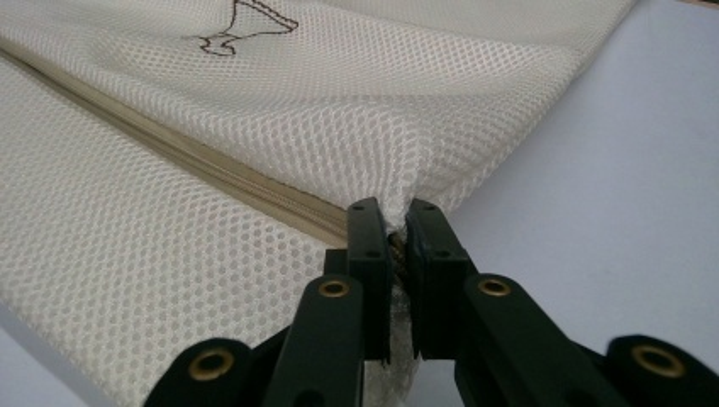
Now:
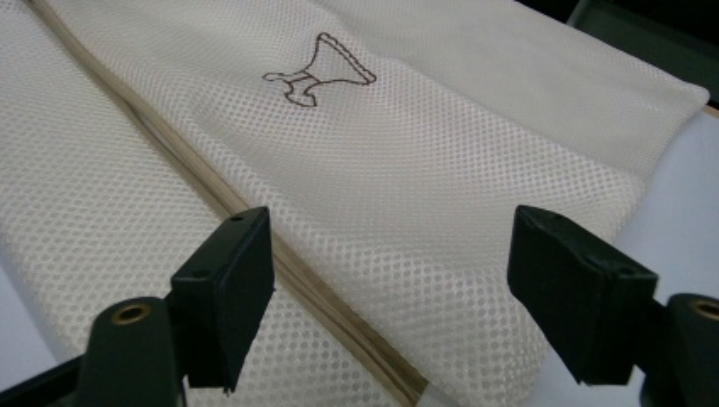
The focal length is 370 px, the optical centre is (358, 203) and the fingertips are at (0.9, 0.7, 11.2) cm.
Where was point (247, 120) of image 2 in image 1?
[155, 63]
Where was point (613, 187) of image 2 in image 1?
[546, 59]
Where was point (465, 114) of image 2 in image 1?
[390, 33]
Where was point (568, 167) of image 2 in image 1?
[498, 52]
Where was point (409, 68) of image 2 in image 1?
[328, 6]
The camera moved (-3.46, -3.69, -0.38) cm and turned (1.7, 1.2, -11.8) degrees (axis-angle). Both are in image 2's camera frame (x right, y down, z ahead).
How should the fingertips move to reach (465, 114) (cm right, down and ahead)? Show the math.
Same point in image 1: (390, 33)
Lens distortion: small
With the camera's turn undone = (390, 33) rotated by (-1.7, -1.2, 11.8) degrees = (414, 56)
Parallax in y = 56 - 114 = -58 px
Pixels from centre = 56 - 203 = -147 px
Depth = (focal length * move down - pixels from centre * move ahead) / parallax = (370 * (-3.69) - (-147) * (-0.38)) / (-58) = (-1365.3 - 55.86) / (-58) = -1421.16 / (-58) = 24.5 cm
Right of the camera = (x - centre x) * depth / focal length = (465 - 358) * 24.5 / 370 = 7.1 cm
Down from the camera = (y - centre y) * depth / focal length = (114 - 203) * 24.5 / 370 = -5.9 cm
Offset = (right, down, depth) - fingertips = (7.1, -5.9, 24.5) - (0.9, 0.7, 11.2) = (6.2, -6.6, 13.3) cm
Between the fingers? no
